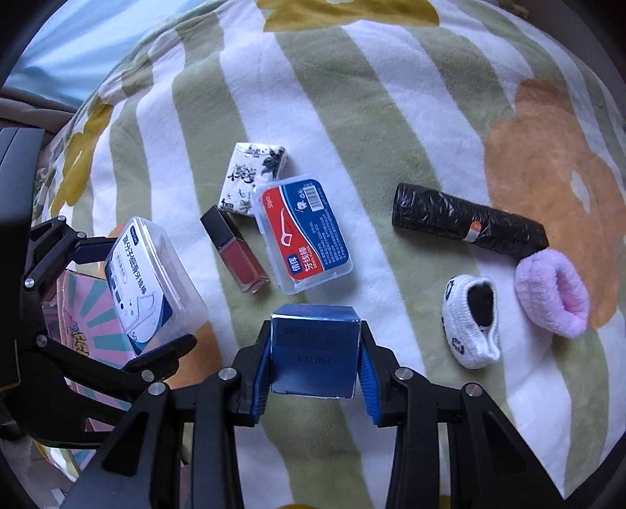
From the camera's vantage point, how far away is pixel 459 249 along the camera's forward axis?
196mm

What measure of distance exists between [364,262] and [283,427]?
0.193 metres

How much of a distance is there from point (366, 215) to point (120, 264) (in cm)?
22.7

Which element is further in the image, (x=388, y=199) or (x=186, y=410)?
(x=388, y=199)

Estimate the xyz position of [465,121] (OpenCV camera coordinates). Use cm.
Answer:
(16.9, -16.1, 18.9)

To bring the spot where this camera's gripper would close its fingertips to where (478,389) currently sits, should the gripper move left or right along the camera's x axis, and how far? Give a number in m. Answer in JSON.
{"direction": "right", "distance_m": 0.056}

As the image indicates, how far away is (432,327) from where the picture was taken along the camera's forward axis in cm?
19.3

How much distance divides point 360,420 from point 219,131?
1.151ft

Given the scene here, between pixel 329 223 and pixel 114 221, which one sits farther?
pixel 114 221

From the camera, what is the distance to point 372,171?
0.213 m

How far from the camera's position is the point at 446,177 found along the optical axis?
0.653ft

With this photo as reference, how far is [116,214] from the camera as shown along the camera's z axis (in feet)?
0.915

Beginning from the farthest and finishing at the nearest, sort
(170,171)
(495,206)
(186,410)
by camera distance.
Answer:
(170,171)
(495,206)
(186,410)

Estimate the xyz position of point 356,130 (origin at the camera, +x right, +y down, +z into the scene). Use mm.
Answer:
(44, -137, 211)

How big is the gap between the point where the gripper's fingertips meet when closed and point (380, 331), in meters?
0.099

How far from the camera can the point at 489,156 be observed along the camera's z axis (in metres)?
0.182

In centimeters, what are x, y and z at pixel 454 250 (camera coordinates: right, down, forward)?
(13.3, -1.4, 19.7)

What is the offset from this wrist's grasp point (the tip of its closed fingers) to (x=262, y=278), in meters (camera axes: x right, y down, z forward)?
(-0.045, -0.025, 0.073)

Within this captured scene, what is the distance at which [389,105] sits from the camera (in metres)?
0.202

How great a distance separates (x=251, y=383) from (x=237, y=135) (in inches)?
10.09

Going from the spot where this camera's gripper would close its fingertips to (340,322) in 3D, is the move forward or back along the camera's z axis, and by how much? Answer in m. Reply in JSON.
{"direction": "back", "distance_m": 0.032}

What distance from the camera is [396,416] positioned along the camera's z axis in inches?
2.43

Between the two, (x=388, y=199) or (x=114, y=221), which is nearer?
(x=388, y=199)

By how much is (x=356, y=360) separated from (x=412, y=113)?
24.2cm

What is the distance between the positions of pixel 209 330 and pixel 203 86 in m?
0.331

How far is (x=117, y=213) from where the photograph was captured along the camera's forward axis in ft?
0.915

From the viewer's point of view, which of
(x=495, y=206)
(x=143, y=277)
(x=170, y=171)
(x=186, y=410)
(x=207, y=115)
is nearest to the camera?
(x=186, y=410)
